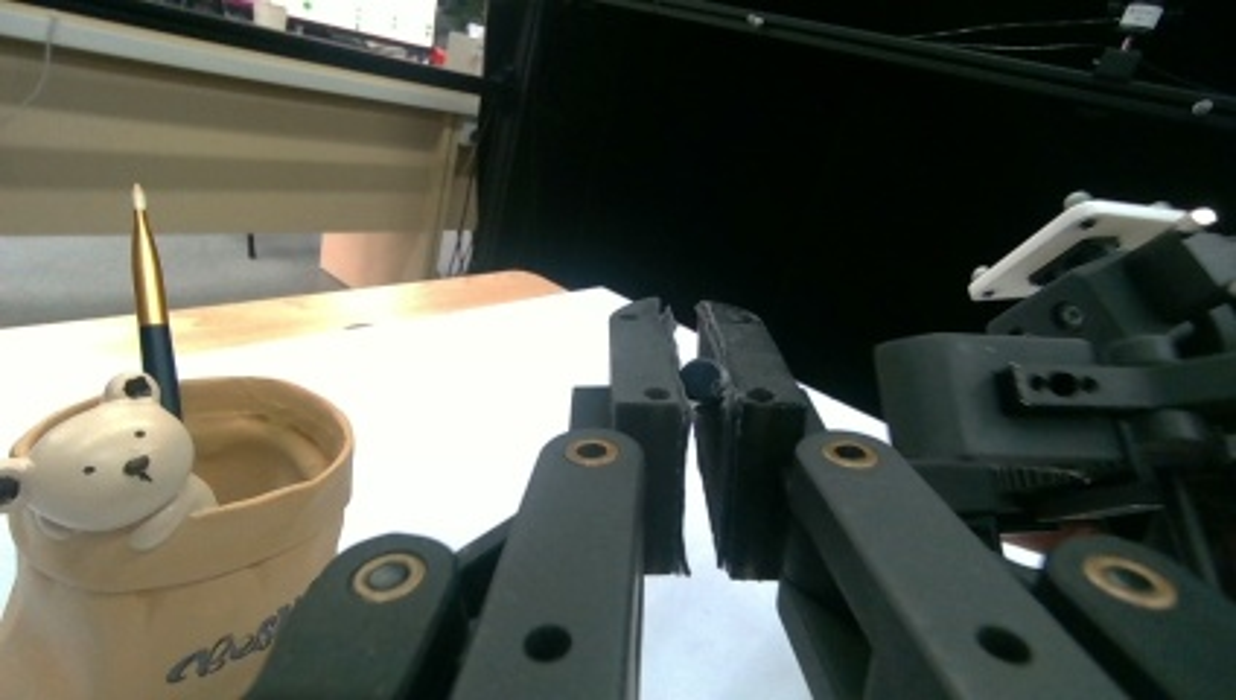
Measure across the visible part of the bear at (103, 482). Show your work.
Actual size ≈ 3.1 cm
Edge pixels: (62, 425), (148, 546)
Size in the image = √((148 − 62)² + (546 − 425)²) = 148 px
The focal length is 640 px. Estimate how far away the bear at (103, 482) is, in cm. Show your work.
Depth = focal length × actual size ÷ size in the image = 640 × 3.1 ÷ 148 = 13.4 cm
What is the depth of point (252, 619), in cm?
16.6
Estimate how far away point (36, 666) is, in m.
0.149
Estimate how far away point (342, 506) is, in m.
0.184
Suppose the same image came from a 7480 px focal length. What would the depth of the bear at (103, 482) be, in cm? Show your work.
Depth = focal length × actual size ÷ size in the image = 7480 × 3.1 ÷ 148 = 156.7 cm
